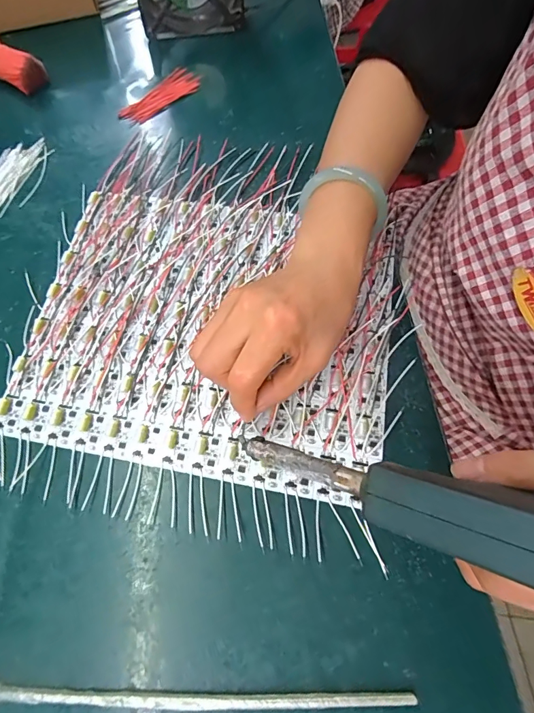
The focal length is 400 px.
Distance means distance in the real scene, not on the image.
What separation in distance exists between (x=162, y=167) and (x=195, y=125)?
68 mm

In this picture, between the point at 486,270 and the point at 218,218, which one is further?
the point at 218,218

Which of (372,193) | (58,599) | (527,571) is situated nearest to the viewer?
(527,571)

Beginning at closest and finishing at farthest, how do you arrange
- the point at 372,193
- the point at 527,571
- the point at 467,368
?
the point at 527,571, the point at 372,193, the point at 467,368

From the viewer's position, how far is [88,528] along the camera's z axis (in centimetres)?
26.4

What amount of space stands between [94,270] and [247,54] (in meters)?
0.332

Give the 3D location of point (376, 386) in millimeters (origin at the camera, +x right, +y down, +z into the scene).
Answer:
(80, 22, 310)

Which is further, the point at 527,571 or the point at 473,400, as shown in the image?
the point at 473,400

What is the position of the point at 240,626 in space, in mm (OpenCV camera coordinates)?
(-19, 167, 250)

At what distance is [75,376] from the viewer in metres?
0.299

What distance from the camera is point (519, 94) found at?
209 millimetres

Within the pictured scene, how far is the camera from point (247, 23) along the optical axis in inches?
18.59

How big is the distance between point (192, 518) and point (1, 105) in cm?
47.7

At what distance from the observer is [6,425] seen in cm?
28.8

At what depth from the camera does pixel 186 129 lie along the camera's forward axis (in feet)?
1.332

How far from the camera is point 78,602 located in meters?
0.247

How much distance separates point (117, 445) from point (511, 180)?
0.297m

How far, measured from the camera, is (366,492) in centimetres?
19.6

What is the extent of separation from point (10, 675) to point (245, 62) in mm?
594

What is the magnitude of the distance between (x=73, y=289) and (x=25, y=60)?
0.283 metres

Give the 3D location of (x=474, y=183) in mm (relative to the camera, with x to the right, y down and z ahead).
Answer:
(120, -103, 245)

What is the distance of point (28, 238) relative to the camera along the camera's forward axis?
356 mm

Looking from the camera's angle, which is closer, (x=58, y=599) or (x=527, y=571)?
(x=527, y=571)
